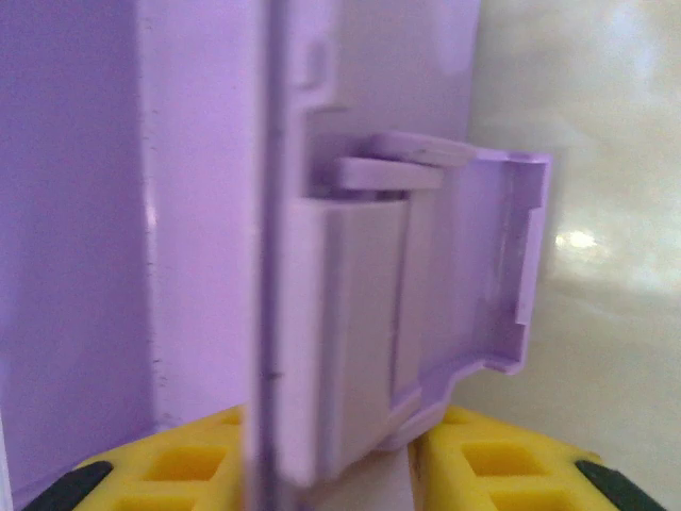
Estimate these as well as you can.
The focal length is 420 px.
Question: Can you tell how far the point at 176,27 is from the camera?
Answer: Around 0.155 m.

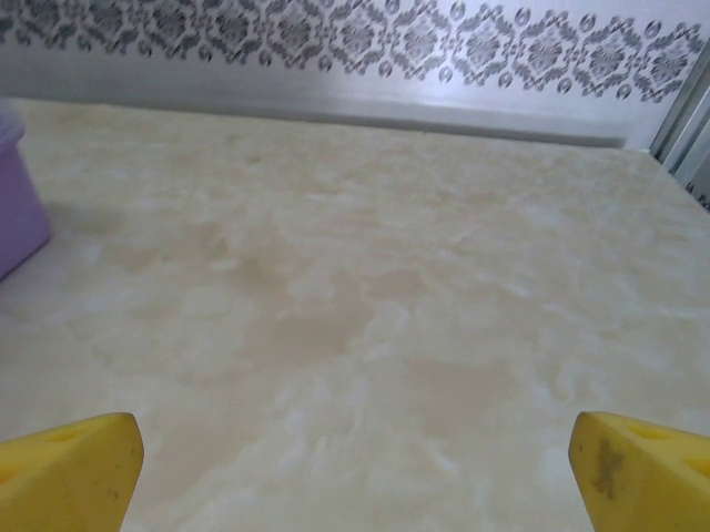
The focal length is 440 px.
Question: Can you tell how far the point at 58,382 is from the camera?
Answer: Around 0.194 m.

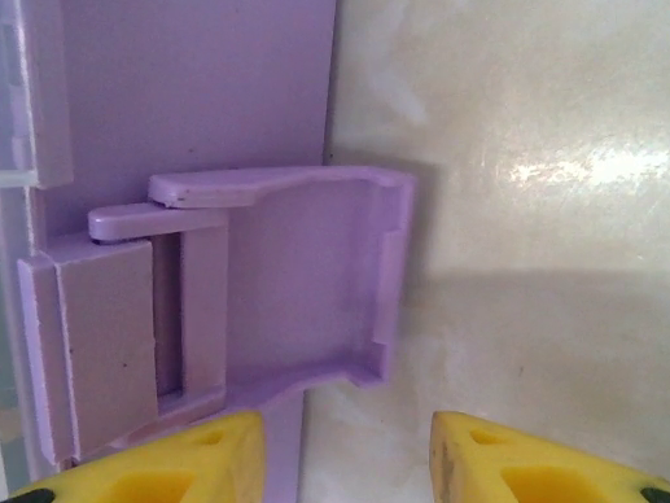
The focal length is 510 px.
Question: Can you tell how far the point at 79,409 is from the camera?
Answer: Around 0.076 m.

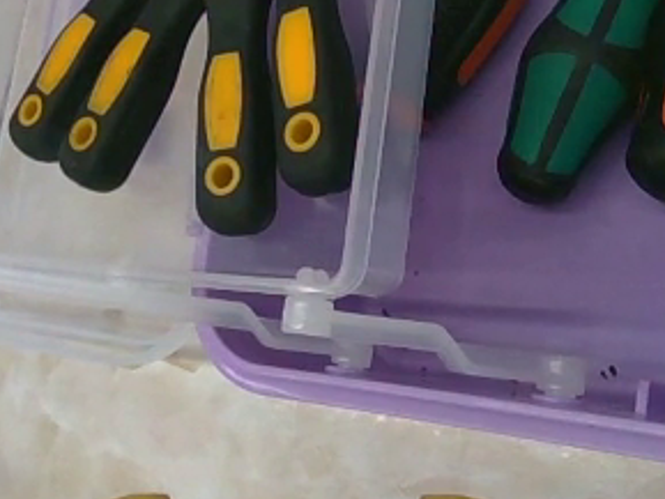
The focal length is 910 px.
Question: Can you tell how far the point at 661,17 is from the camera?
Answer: Around 0.214 m.

